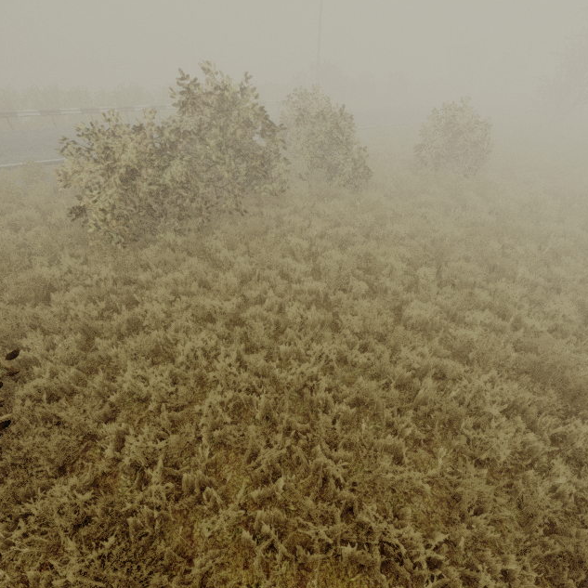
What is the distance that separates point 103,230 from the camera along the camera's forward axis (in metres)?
6.64

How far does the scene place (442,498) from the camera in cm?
368

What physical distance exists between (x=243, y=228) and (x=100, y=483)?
251 inches

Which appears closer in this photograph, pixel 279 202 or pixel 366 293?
pixel 366 293

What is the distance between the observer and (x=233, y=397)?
14.9 ft

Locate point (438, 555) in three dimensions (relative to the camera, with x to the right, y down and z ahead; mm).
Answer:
(1418, 2563, 2910)

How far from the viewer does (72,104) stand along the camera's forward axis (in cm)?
2146

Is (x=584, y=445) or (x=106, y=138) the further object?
(x=106, y=138)

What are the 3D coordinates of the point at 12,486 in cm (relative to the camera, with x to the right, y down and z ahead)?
(-332, 227, 351)

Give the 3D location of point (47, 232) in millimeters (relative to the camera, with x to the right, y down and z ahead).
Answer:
(-5826, -1451, 7042)

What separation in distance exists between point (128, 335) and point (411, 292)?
603 cm

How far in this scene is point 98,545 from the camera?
10.5 feet

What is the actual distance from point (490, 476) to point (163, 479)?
4173mm

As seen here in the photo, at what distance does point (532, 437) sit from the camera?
13.2 ft

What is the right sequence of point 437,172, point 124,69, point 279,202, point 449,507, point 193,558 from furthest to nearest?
point 124,69 > point 437,172 > point 279,202 > point 449,507 > point 193,558

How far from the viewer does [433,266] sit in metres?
7.61

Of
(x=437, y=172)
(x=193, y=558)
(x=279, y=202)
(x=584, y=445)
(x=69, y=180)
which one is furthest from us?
(x=437, y=172)

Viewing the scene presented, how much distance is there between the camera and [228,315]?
20.0 feet

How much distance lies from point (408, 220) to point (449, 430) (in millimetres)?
6376

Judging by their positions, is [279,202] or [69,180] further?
[279,202]

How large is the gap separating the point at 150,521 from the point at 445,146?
15.9 metres

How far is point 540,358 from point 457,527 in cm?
347
